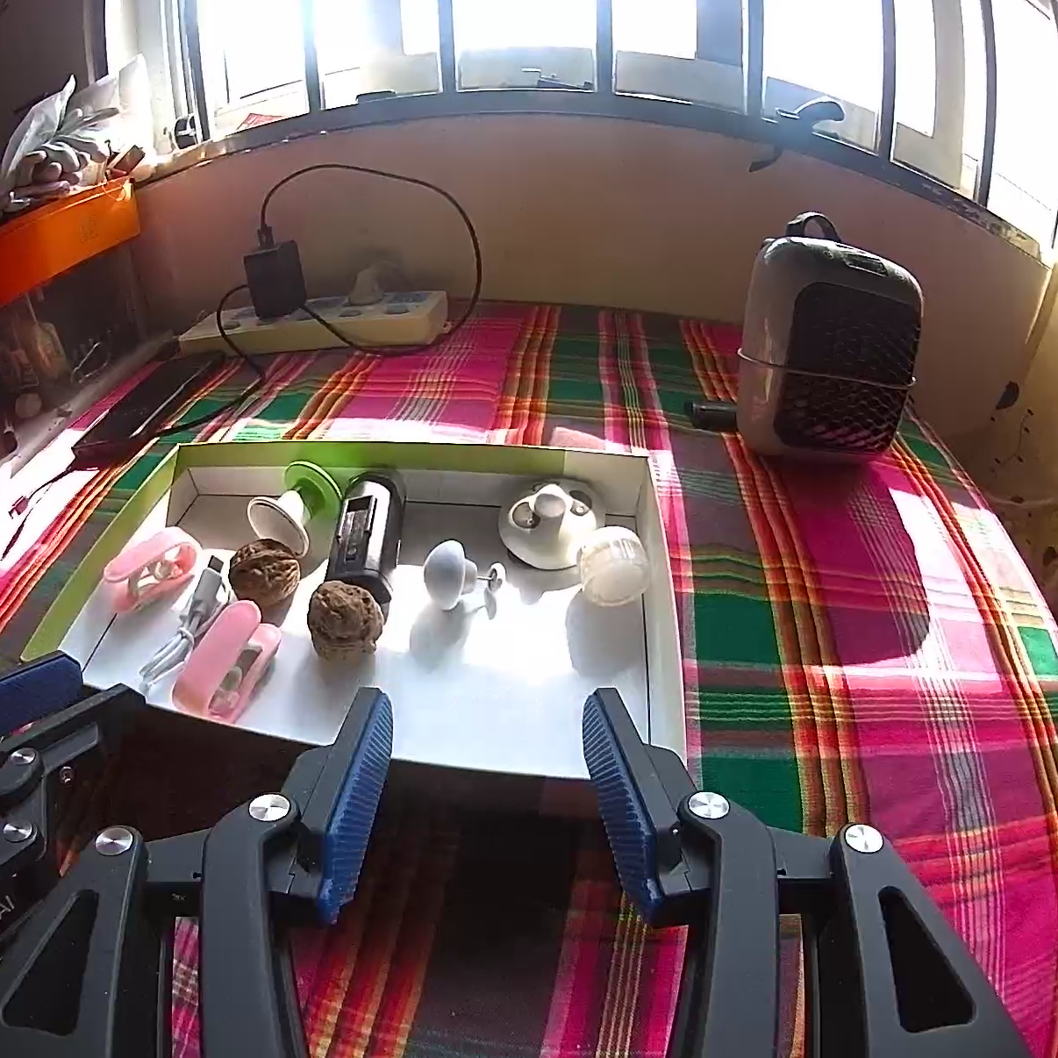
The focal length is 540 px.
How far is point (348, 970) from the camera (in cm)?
12.1
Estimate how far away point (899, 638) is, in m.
0.19
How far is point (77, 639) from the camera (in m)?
0.19
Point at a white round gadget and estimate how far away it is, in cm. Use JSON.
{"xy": [546, 524], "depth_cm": 22.1}
